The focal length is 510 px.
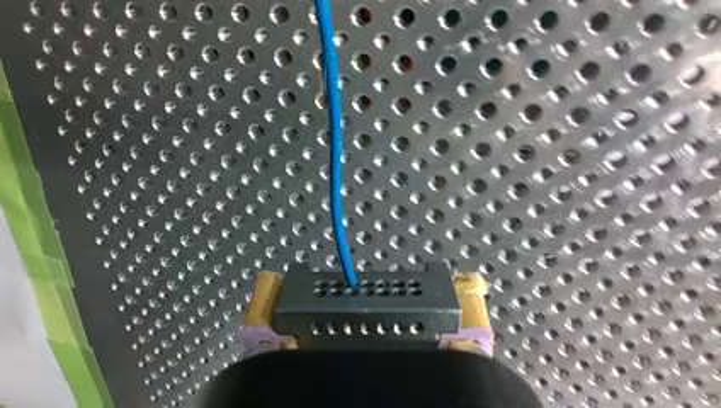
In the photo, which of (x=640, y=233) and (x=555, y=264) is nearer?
(x=640, y=233)

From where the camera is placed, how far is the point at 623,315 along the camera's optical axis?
0.907 feet

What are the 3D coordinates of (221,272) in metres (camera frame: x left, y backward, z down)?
(0.094, -0.343, 0.037)

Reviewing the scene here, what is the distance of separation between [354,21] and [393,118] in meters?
0.049

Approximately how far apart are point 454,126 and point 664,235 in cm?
11.4

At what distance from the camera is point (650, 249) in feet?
0.832

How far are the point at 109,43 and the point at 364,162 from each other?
0.493ft

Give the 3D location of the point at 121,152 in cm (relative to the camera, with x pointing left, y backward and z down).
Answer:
(14.5, -31.0, -4.0)

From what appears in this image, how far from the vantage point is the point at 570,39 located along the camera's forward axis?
8.50 inches

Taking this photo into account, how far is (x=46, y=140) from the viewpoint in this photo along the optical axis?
0.321 meters

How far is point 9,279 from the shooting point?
41.0 cm

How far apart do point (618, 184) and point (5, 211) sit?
395 millimetres

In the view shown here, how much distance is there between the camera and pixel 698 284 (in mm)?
256

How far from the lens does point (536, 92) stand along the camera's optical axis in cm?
23.0

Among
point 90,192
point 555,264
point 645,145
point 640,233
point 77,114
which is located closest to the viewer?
point 645,145

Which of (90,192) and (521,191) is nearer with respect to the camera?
(521,191)

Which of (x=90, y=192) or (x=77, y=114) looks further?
(x=90, y=192)

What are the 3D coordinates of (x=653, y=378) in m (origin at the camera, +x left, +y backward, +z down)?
(-0.166, -0.293, 0.091)

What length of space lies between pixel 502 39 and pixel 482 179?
0.068 m

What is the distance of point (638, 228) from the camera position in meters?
0.250

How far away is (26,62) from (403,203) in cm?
23.1

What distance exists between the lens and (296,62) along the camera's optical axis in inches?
9.92

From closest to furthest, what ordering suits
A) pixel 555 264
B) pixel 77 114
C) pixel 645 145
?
pixel 645 145
pixel 555 264
pixel 77 114
